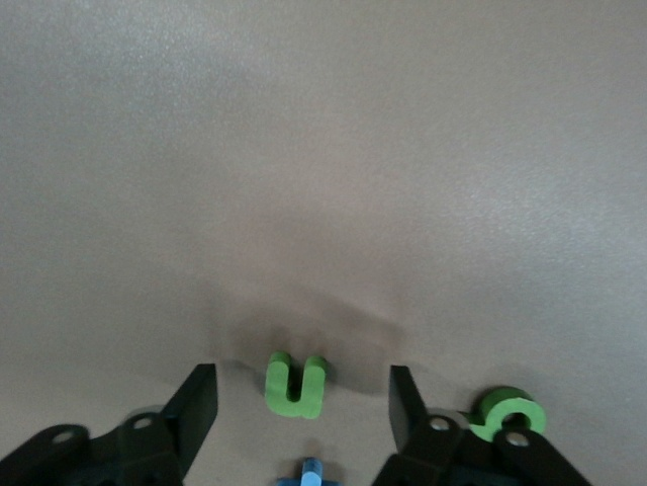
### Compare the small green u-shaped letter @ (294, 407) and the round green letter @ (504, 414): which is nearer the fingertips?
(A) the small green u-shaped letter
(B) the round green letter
A

